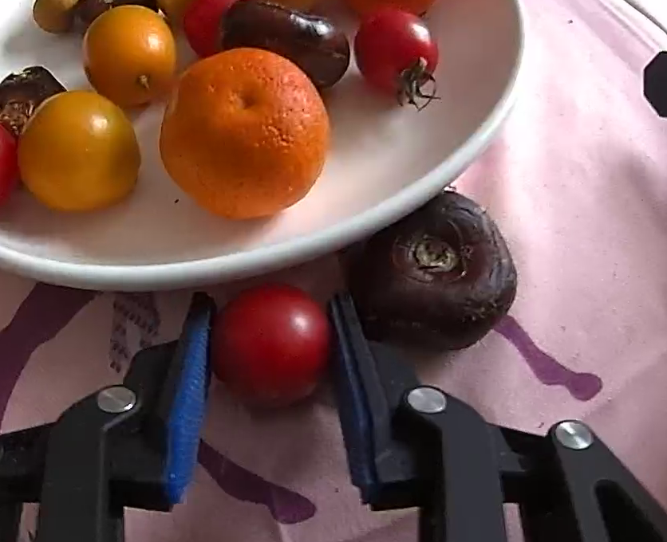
distance from camera to the point at (x=258, y=469)? -> 11.6 centimetres
Give me the range from the camera to the point at (x=626, y=300). -> 13.5 centimetres
Figure out whether the point at (x=112, y=85) or the point at (x=628, y=398) is nearer the camera. -> The point at (x=628, y=398)
How far are the point at (x=418, y=257) and the point at (x=626, y=300) from each other? -> 7.4 centimetres
How far are the point at (x=258, y=469) and the point at (x=628, y=398) from each other? -> 10.3 centimetres
